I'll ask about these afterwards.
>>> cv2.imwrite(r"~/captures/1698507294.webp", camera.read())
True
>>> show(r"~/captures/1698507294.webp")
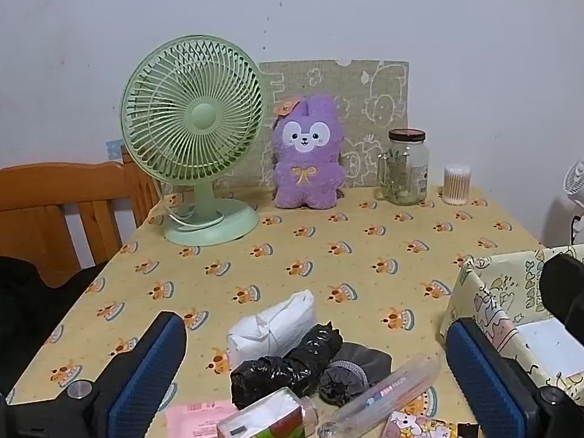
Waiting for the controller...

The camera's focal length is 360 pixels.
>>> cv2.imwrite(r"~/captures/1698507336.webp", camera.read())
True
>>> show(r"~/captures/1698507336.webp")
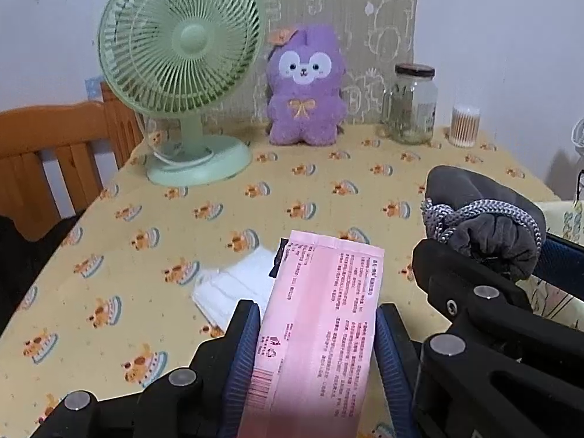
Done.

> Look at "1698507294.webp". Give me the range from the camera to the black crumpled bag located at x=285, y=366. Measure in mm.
259 mm.
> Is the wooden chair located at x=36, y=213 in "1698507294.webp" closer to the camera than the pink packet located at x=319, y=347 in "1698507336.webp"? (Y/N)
N.
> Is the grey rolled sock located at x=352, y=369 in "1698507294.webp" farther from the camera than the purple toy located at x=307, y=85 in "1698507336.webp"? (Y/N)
N.
